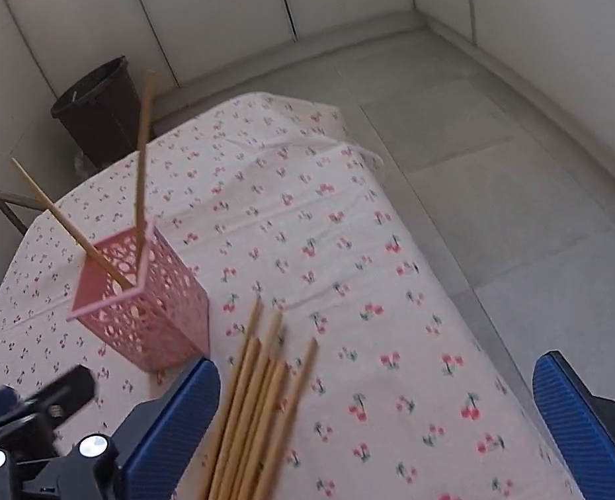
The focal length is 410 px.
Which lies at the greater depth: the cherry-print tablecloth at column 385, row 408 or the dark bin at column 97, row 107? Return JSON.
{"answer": "dark bin"}
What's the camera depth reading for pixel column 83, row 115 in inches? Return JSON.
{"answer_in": 35.8}
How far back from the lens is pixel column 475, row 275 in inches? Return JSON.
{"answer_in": 23.2}
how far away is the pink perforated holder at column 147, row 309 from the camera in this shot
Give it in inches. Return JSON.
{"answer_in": 10.6}
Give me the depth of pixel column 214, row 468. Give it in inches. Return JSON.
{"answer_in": 10.4}
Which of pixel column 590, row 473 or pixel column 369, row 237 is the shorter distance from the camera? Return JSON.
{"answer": "pixel column 590, row 473"}
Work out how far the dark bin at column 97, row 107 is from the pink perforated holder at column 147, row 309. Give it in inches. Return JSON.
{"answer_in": 34.5}
